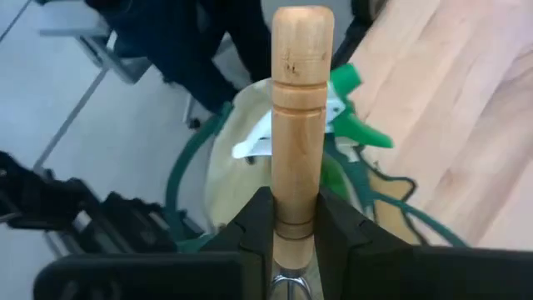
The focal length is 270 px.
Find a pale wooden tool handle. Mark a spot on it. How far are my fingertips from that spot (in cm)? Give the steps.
Where the fingertips would meet: pixel (290, 197), depth ~ 10.9 cm
Pale wooden tool handle: pixel (302, 24), depth ~ 6.9 cm
Ahead = object depth - fingertip depth = 6.9 - 10.9 = -4.0 cm
Right of the fingertips ~ -0.1 cm
Down from the fingertips ~ -5.1 cm
Straight-line distance = sqrt(ahead**2 + right**2 + down**2) = sqrt((-4.0)**2 + (-0.1)**2 + (-5.1)**2) = 6.5 cm
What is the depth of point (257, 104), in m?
0.191
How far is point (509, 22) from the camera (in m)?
0.278
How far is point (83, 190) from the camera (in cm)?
41.5
